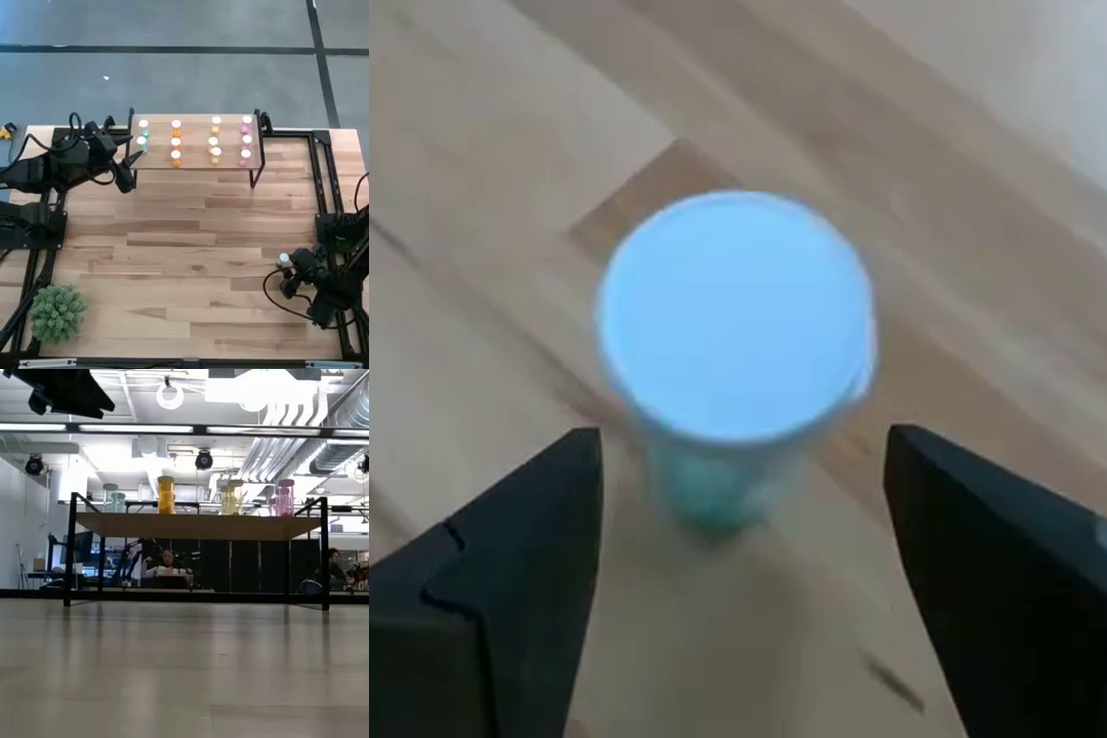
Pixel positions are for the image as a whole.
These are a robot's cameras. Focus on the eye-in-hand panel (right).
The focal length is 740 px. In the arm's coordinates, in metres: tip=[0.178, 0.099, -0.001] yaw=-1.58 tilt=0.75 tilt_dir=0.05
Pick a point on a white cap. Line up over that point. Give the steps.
White cap: at (736, 347)
Where the gripper would land: (757, 454)
Offset right in the picture ≈ -0.003 m
Offset up in the picture ≈ 0.001 m
Picture right, in the arm's axes = (cos(yaw), sin(yaw)) = (cos(-1.58), sin(-1.58)) = (-0.009, -1.000)
Picture up, in the arm's axes = (-sin(yaw), cos(yaw)) = (1.000, -0.009)
Move = offset right · picture right + offset up · picture up = -0.003 · (-0.009, -1.000) + 0.001 · (1.000, -0.009) = (0.001, 0.003) m
Goal = tip + move = (0.178, 0.099) + (0.001, 0.003) = (0.179, 0.102) m
Length of the move = √(0.001² + 0.003²) = 0.003 m
Lined up before moving (within 0.02 m)? 0.003 < 0.02, so yes
